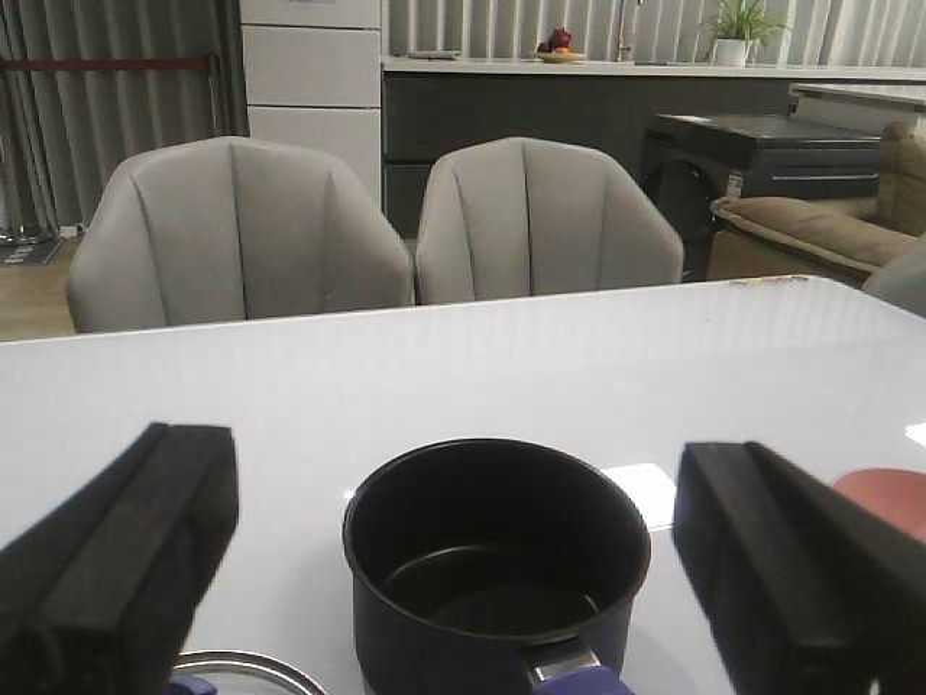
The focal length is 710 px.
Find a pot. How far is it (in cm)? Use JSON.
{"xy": [497, 563], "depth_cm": 48.5}
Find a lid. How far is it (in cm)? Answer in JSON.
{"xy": [248, 672], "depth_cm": 40.1}
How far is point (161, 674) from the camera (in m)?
0.081
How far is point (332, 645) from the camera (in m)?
0.424
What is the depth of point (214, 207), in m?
1.117
